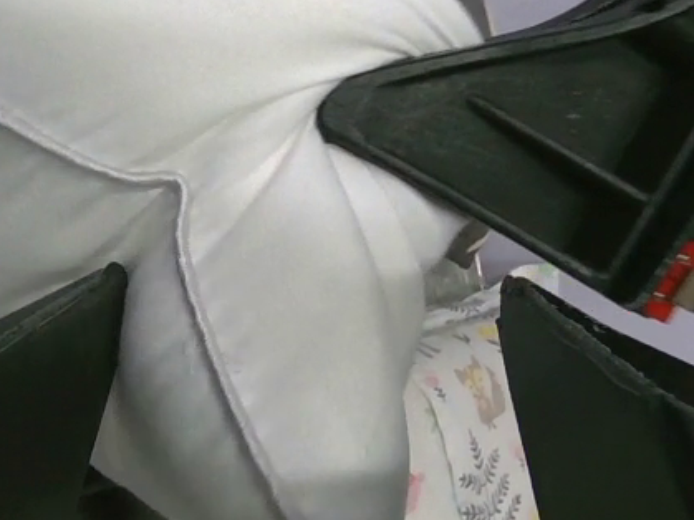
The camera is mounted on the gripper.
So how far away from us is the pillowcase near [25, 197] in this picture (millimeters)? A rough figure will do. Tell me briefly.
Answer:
The pillowcase near [25, 197] has a depth from the camera of 133 mm.
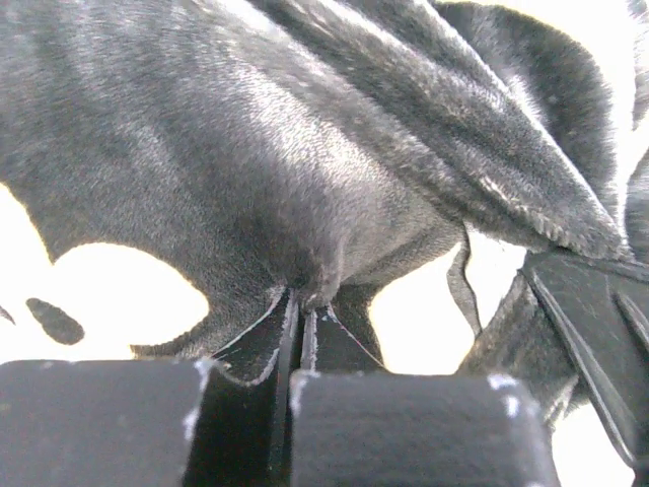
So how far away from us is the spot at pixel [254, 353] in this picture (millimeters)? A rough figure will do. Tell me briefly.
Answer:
The spot at pixel [254, 353] has a depth from the camera of 83 mm.
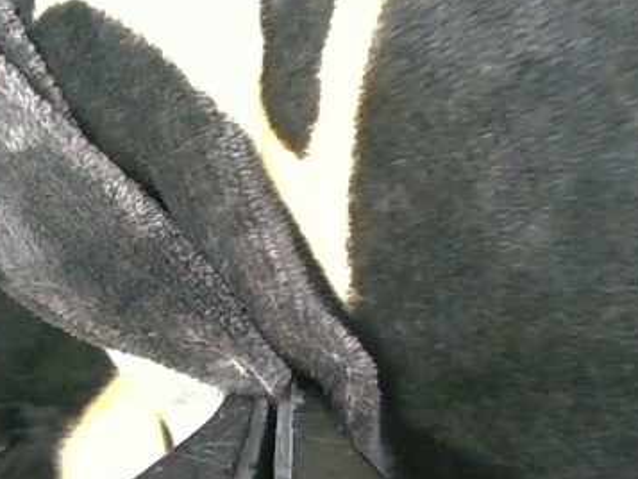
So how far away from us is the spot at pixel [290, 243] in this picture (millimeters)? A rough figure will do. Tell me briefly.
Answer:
The spot at pixel [290, 243] has a depth from the camera of 121 mm.
